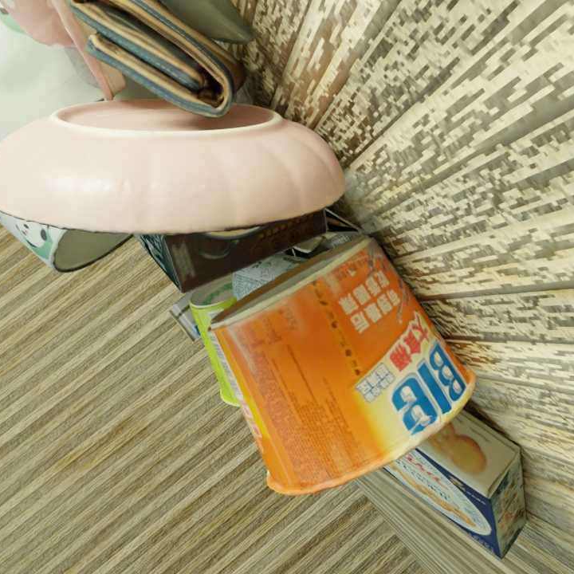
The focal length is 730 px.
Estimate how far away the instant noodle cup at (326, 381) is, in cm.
46.6
